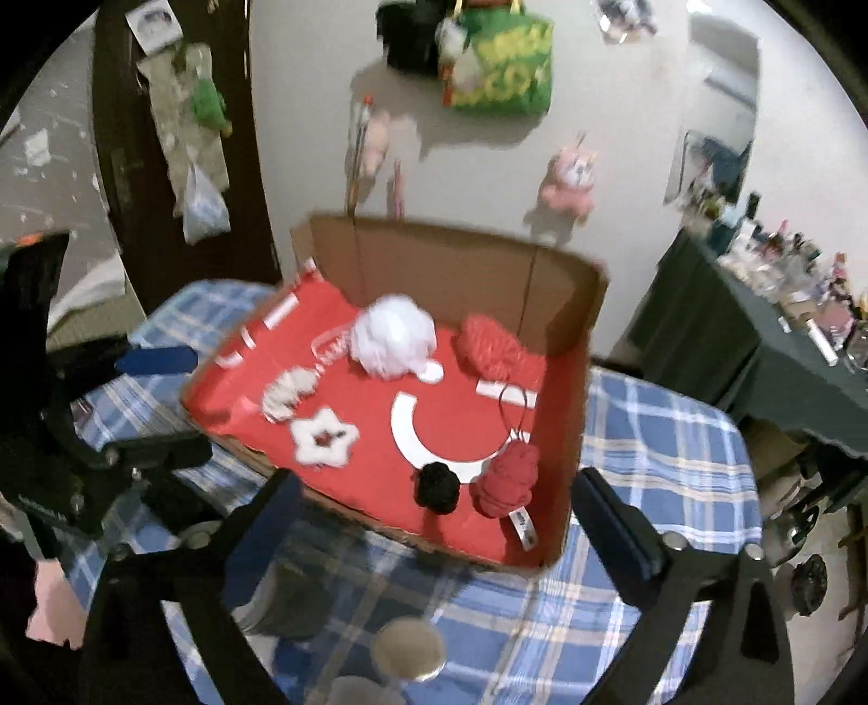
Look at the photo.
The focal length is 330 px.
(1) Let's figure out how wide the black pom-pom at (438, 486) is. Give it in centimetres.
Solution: 3.3 cm
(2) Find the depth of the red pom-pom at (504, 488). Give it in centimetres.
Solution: 24.5 cm
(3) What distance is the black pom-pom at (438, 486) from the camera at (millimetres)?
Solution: 245 mm
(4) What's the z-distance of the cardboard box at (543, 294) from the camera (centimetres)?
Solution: 33.3 cm
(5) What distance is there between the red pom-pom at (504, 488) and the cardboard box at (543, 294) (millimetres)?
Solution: 205 mm
